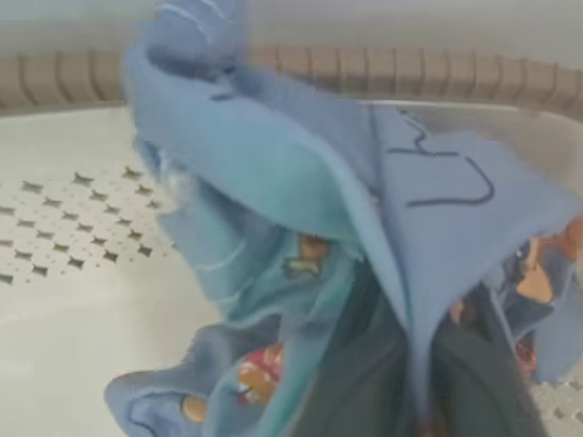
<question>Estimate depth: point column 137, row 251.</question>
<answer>26.3 cm</answer>
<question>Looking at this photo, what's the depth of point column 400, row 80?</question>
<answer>13.8 cm</answer>
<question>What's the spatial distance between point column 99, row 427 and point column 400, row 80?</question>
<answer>20.0 cm</answer>
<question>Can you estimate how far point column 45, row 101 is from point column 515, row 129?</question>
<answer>10.8 cm</answer>
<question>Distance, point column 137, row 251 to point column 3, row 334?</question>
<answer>6.2 cm</answer>
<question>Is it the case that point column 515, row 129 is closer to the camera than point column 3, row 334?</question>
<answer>yes</answer>
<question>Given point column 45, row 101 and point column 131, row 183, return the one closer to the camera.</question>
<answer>point column 45, row 101</answer>
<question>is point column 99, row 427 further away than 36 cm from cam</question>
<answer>no</answer>
